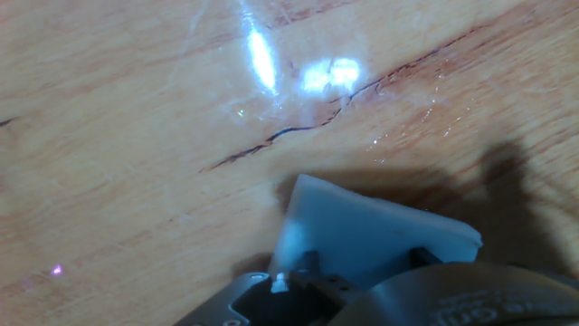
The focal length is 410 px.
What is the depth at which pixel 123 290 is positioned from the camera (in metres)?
0.228

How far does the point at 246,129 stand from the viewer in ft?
0.723

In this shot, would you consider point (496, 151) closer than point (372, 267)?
No

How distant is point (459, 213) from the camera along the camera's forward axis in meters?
0.229

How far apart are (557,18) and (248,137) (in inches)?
6.99

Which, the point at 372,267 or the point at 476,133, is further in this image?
the point at 476,133

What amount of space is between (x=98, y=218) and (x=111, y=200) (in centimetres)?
1.3

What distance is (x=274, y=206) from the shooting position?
0.740 ft

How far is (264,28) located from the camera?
215 millimetres

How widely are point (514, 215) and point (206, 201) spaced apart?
0.563 ft

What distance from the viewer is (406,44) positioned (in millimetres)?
218

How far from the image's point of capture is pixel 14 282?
0.740ft

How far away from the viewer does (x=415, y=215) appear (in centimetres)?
18.4

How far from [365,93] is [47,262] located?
19.6 cm

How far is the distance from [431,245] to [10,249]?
220mm

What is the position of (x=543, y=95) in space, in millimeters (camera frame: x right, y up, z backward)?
(135, 38, -223)

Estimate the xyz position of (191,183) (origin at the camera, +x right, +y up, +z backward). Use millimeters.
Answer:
(-57, -10, -223)

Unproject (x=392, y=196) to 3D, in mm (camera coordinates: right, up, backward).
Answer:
(54, -18, -227)

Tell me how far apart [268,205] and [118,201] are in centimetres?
8.1

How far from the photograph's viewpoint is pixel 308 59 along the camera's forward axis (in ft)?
0.713
